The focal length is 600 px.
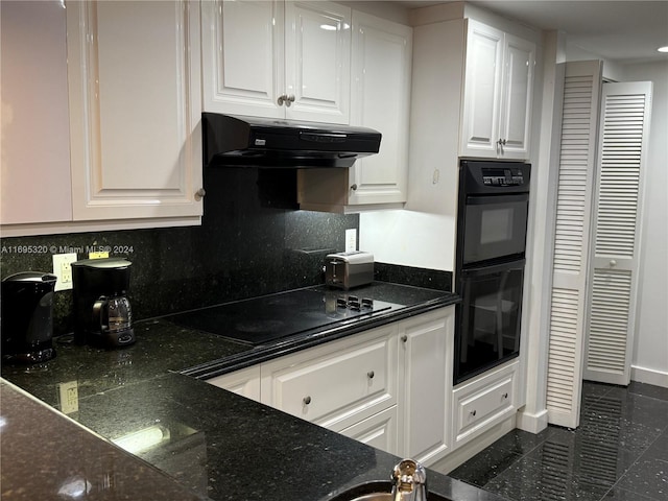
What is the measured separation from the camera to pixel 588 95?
11.4 feet

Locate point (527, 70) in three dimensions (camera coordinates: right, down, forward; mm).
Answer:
(1088, -1012, 3348)

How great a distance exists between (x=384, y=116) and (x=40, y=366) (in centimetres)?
191

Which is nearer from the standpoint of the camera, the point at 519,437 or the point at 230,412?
the point at 230,412

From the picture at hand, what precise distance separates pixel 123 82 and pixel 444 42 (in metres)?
1.68

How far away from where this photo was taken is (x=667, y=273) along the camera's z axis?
14.7ft

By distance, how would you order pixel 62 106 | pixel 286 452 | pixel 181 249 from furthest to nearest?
pixel 181 249, pixel 62 106, pixel 286 452

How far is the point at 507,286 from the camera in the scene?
3.41 m

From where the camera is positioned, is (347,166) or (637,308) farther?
(637,308)

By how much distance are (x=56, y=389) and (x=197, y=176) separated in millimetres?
887

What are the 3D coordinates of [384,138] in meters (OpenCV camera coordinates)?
(0.25, -0.56, 2.99)

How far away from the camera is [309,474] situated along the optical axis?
3.88 ft

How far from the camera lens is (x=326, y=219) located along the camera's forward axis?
3.21m

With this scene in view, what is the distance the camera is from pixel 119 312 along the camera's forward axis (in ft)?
6.73

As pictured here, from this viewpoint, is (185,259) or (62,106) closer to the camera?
(62,106)

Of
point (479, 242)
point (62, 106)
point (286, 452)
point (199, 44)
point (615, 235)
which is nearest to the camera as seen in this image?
point (286, 452)

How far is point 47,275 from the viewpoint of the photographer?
1916 mm

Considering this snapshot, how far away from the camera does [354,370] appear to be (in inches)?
98.0

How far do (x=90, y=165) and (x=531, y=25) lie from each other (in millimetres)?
2593

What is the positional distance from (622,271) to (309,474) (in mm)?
3981

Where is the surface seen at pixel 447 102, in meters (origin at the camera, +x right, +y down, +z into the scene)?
(0.57, -0.74, 3.00)

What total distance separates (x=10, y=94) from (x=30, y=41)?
0.17 meters

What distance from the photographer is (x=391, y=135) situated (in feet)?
9.95
